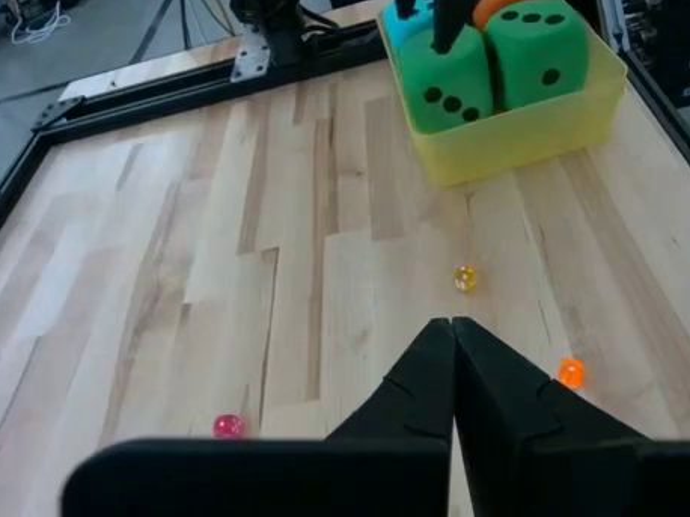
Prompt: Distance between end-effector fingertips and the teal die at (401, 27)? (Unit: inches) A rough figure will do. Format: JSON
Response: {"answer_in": 17}

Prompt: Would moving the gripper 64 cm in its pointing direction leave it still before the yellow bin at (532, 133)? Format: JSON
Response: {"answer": false}

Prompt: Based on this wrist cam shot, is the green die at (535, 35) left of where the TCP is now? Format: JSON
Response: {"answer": false}

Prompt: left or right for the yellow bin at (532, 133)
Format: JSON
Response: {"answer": "right"}

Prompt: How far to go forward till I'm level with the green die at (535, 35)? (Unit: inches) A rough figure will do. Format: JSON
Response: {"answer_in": 13}

